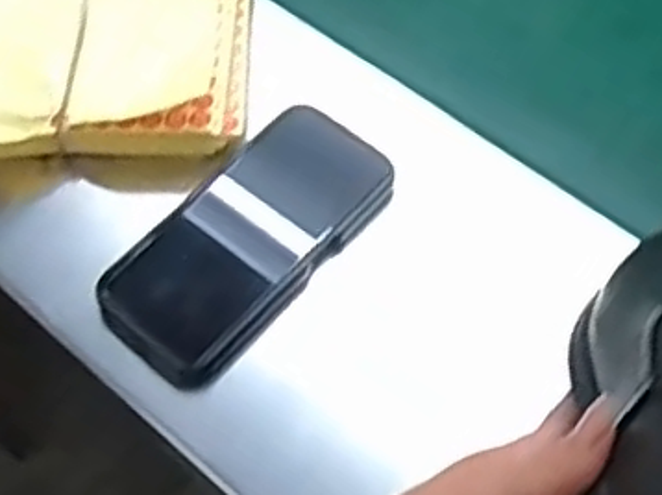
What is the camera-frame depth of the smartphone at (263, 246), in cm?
56.4
